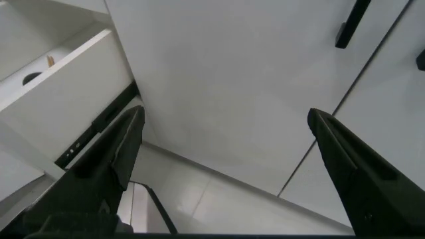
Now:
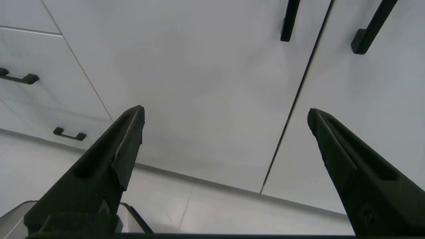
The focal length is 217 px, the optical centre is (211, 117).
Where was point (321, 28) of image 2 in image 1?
[385, 37]
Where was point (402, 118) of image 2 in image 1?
out of view
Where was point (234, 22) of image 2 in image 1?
[287, 20]
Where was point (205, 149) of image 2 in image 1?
[230, 145]
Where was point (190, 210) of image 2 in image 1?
[205, 201]
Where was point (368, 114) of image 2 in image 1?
[419, 137]
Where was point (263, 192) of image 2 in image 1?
[281, 196]
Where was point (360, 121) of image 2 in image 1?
[407, 142]
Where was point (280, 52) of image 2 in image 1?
[331, 58]
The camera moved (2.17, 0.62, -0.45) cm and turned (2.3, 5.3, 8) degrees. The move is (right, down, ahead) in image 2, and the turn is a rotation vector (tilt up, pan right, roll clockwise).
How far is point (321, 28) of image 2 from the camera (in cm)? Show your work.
Same point in image 1: (385, 37)
Lens distortion: small
With the camera's turn undone = (385, 37) rotated by (-2.3, -5.3, -8) degrees = (341, 31)
Shift in x = 341 - 321 = 20 px
Pixels from centre = 341 - 211 = 130 px
Depth = (focal length * move right - pixels from centre * move ahead) / shift = (217 * 2.17 - 130 * (-0.45)) / 20 = (470.89 - (-58.5)) / 20 = 529.39 / 20 = 26.5 cm
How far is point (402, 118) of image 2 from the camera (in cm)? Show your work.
Same point in image 1: out of view, so can't triangulate
Depth ≈ 31.6 cm
